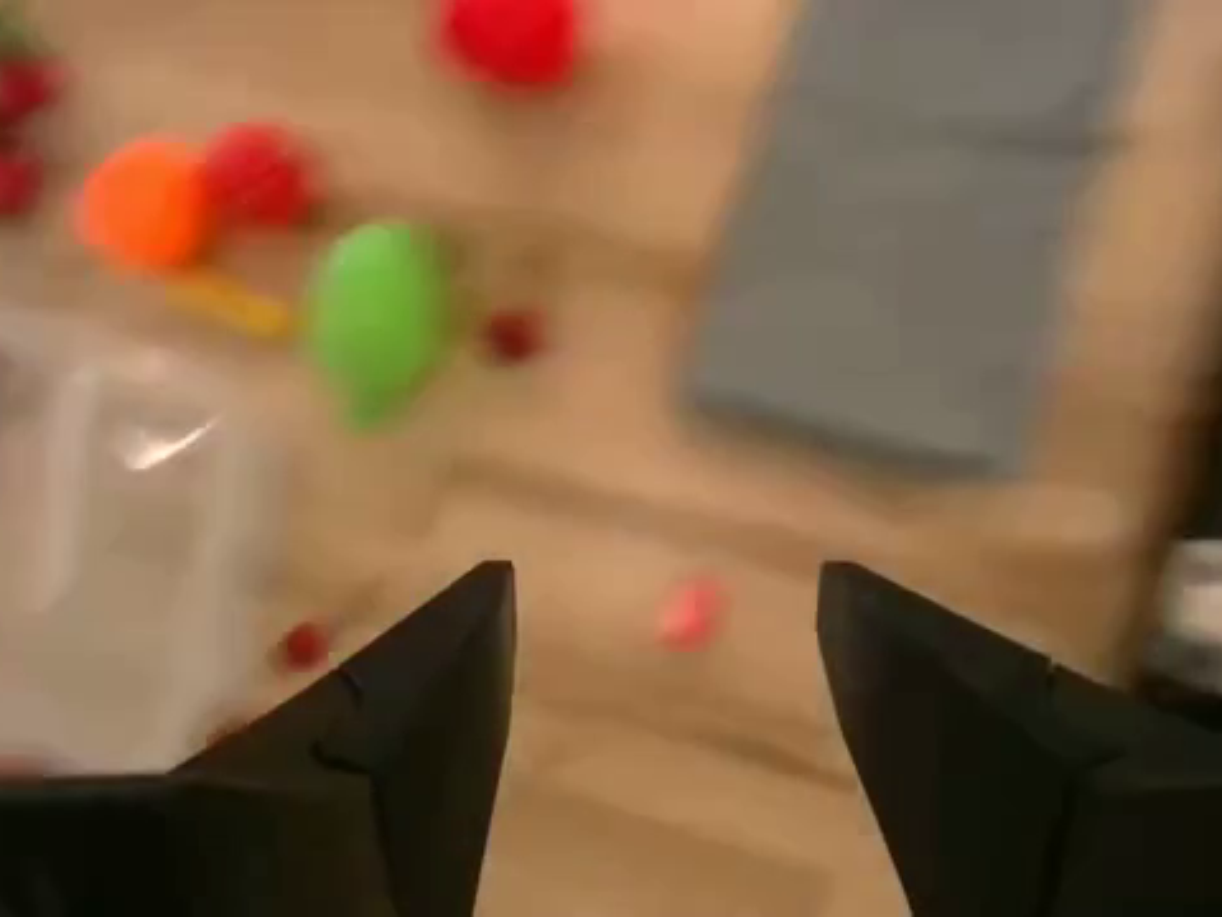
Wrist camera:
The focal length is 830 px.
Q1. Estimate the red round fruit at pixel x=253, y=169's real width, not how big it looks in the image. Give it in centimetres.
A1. 4.1 centimetres

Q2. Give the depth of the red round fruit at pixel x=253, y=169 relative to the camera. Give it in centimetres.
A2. 31.7 centimetres

